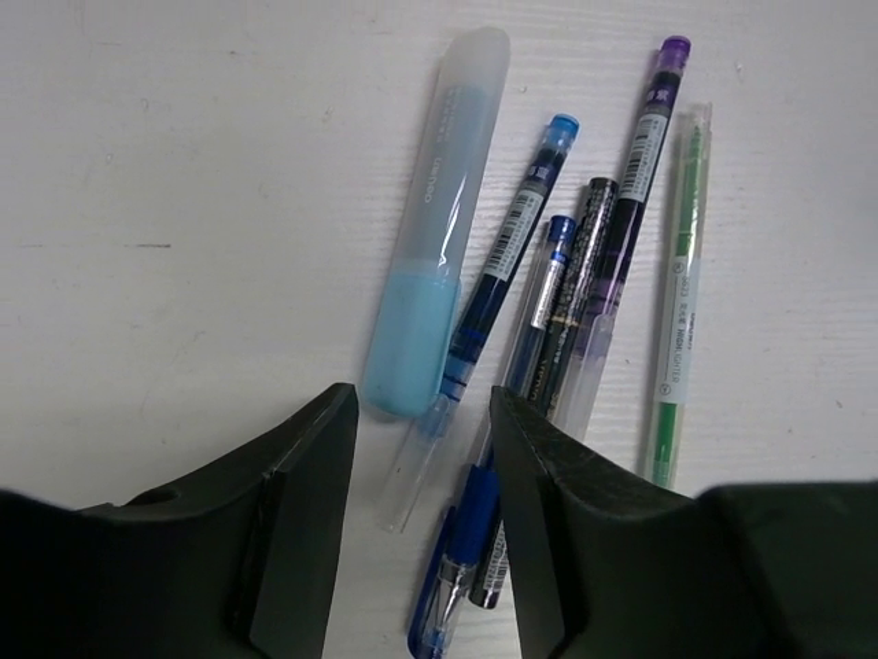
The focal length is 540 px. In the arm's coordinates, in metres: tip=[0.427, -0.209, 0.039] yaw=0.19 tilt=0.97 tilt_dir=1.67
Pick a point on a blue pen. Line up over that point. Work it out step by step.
Blue pen: pixel (406, 474)
Going straight down, the gripper lands at: (420, 395)
Error right in the image ≈ -0.003 m
Error up in the image ≈ -0.026 m
Image right, in the arm's axes = (cos(yaw), sin(yaw)) = (cos(0.19), sin(0.19)) = (0.982, 0.189)
Image up, in the arm's axes = (-sin(yaw), cos(yaw)) = (-0.189, 0.982)
Move = error right × image right + error up × image up = -0.003 × (0.982, 0.189) + (-0.026) × (-0.189, 0.982) = (0.002, -0.026) m
New position = tip + move = (0.427, -0.209) + (0.002, -0.026) = (0.429, -0.235) m
Length of the move = √(0.002² + (-0.026)²) = 0.026 m
Lined up to begin with (within 0.02 m)? 0.026 ≥ 0.02, so no
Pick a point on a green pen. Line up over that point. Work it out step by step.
Green pen: pixel (681, 294)
Going straight down, the gripper lands at: (420, 395)
Error right in the image ≈ 0.086 m
Error up in the image ≈ 0.030 m
Image right, in the arm's axes = (cos(yaw), sin(yaw)) = (cos(0.19), sin(0.19)) = (0.982, 0.189)
Image up, in the arm's axes = (-sin(yaw), cos(yaw)) = (-0.189, 0.982)
Move = error right × image right + error up × image up = 0.086 × (0.982, 0.189) + 0.030 × (-0.189, 0.982) = (0.079, 0.046) m
New position = tip + move = (0.427, -0.209) + (0.079, 0.046) = (0.506, -0.163) m
Length of the move = √(0.079² + 0.046²) = 0.091 m
Lined up to begin with (within 0.02 m)? 0.091 ≥ 0.02, so no
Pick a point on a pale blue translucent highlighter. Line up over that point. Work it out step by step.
Pale blue translucent highlighter: pixel (421, 288)
Going straight down, the gripper lands at: (420, 395)
Error right in the image ≈ 0.001 m
Error up in the image ≈ 0.030 m
Image right, in the arm's axes = (cos(yaw), sin(yaw)) = (cos(0.19), sin(0.19)) = (0.982, 0.189)
Image up, in the arm's axes = (-sin(yaw), cos(yaw)) = (-0.189, 0.982)
Move = error right × image right + error up × image up = 0.001 × (0.982, 0.189) + 0.030 × (-0.189, 0.982) = (-0.005, 0.030) m
New position = tip + move = (0.427, -0.209) + (-0.005, 0.030) = (0.422, -0.179) m
Length of the move = √((-0.005)² + 0.030²) = 0.030 m
Lined up to begin with (within 0.02 m)? 0.030 ≥ 0.02, so no
